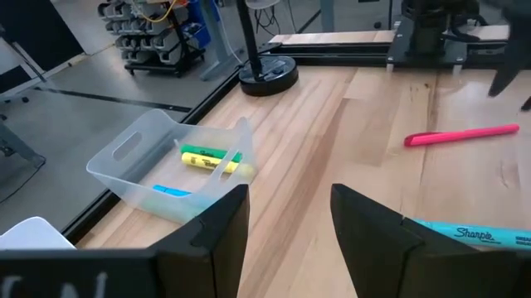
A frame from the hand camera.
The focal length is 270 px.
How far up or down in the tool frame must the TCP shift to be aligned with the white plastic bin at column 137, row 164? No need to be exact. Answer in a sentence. The up/down move of the end effector in its own frame that lines it up with the white plastic bin at column 137, row 164 is 11 centimeters down.
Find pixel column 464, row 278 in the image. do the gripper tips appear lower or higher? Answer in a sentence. In the image, the gripper tips appear higher than pixel column 464, row 278.
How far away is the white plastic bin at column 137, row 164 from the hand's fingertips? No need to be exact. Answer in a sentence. The Euclidean distance from the gripper fingertips to the white plastic bin at column 137, row 164 is 39 centimeters.
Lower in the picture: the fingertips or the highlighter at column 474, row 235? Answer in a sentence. In the picture, the highlighter at column 474, row 235 appears lower than the fingertips.
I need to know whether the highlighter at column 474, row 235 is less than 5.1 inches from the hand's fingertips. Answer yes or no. No.
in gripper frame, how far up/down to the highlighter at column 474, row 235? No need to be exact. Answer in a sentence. The TCP, moving up or down in the gripper frame to center on the highlighter at column 474, row 235, needs to go 10 centimeters down.
